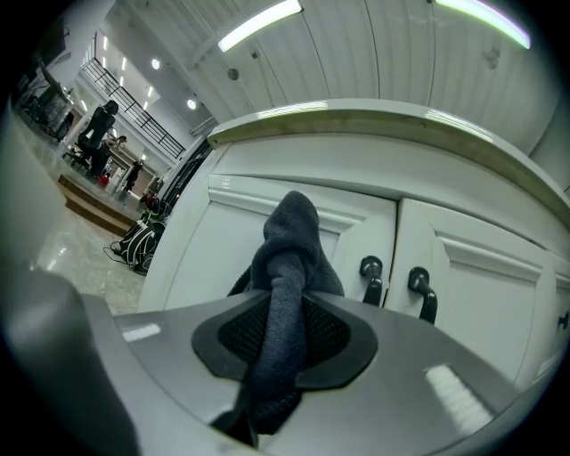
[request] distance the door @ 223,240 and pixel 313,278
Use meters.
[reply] Just about 0.109 m.
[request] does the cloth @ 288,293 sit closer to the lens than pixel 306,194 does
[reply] Yes
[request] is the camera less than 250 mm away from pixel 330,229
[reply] Yes
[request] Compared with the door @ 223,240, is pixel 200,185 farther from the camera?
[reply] Yes
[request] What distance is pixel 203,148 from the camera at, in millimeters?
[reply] Estimated at 4406 mm.
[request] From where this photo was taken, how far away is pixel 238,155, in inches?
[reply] About 8.2 in from the camera.
